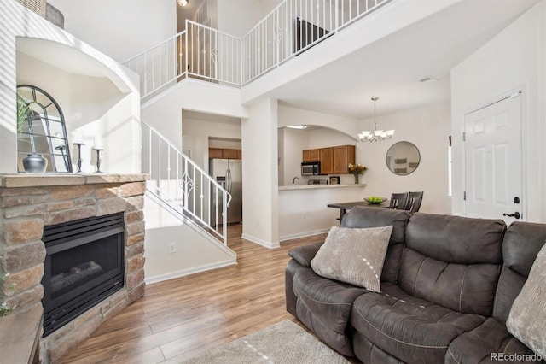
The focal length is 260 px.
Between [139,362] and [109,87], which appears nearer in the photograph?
[139,362]

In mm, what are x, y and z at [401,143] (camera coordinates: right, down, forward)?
(2842, -859, 5664)

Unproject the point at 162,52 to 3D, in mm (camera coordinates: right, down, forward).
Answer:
(-2039, -2385, 4723)

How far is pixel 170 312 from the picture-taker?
7.88 ft

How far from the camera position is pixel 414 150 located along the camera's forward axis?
5453mm

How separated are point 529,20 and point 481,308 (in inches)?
96.1

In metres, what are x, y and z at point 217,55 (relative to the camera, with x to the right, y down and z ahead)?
(-1.15, -2.63, 5.35)

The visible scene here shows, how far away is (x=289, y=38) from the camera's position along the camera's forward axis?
503cm

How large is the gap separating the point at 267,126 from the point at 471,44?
288 centimetres

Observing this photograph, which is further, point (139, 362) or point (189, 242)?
point (189, 242)

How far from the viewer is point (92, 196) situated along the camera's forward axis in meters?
2.21

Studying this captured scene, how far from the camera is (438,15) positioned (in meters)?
2.18

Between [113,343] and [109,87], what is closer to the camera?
[113,343]

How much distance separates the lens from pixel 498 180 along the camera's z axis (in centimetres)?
268

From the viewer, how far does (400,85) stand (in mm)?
3969

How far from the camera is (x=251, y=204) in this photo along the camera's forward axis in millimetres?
4980

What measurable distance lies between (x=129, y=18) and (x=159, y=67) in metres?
0.98

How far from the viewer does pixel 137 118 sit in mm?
2990

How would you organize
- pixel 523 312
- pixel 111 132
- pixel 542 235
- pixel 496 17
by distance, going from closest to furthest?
pixel 523 312 < pixel 542 235 < pixel 496 17 < pixel 111 132

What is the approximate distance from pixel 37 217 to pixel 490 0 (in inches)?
147

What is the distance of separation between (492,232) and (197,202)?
17.7ft

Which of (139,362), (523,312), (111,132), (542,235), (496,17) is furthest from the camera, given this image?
(111,132)

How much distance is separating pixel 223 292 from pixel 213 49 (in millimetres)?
4605
